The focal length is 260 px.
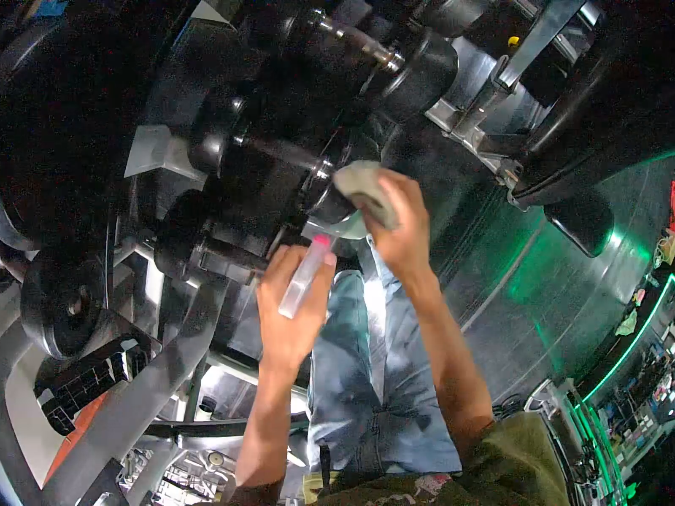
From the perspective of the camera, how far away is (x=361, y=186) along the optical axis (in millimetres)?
284

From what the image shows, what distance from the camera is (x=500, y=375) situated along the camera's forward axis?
1367 mm

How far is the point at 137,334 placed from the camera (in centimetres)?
90.7

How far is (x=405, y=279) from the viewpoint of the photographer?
1.013 ft

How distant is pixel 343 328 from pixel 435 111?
2.570 ft

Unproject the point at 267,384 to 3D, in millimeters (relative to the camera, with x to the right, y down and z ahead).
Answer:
(-73, 139, 243)

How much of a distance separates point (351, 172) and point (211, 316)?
2.693ft

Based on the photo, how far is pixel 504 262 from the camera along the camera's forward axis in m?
1.050

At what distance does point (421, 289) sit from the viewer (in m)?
0.308

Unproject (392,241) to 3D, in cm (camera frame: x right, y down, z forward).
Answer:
(6.4, -1.4, 29.9)

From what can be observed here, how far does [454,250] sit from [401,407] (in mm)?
782

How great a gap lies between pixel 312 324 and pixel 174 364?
25.32 inches

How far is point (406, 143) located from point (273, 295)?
0.832 m

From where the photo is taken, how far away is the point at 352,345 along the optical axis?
0.685m

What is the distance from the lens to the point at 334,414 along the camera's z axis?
0.465 m

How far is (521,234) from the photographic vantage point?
994mm

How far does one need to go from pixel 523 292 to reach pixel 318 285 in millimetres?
1375

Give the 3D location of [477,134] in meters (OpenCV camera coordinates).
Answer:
(0.513, -0.431, 0.767)
